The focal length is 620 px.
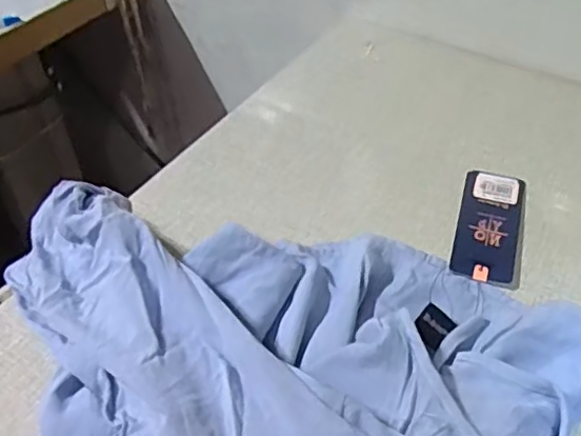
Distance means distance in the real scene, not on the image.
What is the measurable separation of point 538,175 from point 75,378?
0.38 meters

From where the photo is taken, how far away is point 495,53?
63.5cm

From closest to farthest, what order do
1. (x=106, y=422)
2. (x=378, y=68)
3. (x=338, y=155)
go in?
(x=106, y=422)
(x=338, y=155)
(x=378, y=68)

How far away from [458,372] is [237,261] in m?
0.16

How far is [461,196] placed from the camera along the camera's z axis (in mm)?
491

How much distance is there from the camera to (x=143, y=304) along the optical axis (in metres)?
0.40

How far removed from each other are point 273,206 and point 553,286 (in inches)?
8.63

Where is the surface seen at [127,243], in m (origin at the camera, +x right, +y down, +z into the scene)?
(-0.105, 0.017, 0.426)

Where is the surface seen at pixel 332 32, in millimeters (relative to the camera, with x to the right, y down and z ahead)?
(47, -206, 687)

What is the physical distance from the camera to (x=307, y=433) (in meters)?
0.32

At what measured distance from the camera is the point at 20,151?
0.92 meters

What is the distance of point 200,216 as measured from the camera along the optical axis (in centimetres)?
49.2

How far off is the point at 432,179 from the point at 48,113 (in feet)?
2.00

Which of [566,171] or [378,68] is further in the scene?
[378,68]

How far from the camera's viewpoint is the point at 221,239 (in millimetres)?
432

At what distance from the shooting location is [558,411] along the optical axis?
0.34 meters

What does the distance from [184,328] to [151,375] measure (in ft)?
0.15

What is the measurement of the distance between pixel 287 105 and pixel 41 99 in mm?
471

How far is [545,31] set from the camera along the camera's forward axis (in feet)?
1.95

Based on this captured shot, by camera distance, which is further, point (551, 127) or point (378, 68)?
point (378, 68)

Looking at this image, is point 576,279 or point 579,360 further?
point 576,279

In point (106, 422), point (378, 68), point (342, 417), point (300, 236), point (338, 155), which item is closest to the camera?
point (342, 417)

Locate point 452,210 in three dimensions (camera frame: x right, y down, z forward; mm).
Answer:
(127, -6, 479)
